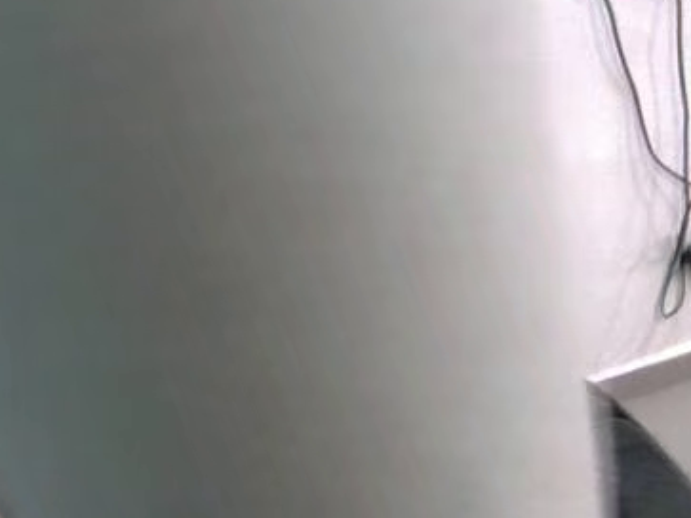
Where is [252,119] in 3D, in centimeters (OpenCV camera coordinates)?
(-0.6, -0.9, 5.1)

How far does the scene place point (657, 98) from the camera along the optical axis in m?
1.152

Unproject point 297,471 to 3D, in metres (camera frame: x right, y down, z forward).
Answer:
(-0.003, 0.015, 0.054)

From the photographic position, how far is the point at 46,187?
0.052 metres

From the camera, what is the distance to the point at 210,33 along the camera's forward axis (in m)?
0.050

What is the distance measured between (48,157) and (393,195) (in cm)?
2.4

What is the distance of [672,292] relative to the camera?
1.249 meters

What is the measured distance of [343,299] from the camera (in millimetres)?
54

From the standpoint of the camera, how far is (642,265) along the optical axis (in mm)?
1223

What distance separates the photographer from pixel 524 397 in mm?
59

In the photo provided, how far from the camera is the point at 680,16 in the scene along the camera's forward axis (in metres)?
1.126

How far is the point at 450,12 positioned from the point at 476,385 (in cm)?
3.7

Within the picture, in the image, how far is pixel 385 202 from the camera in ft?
0.179

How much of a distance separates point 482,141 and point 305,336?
0.019 meters

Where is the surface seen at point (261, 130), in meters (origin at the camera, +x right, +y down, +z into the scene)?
(-0.006, -0.008, 0.051)
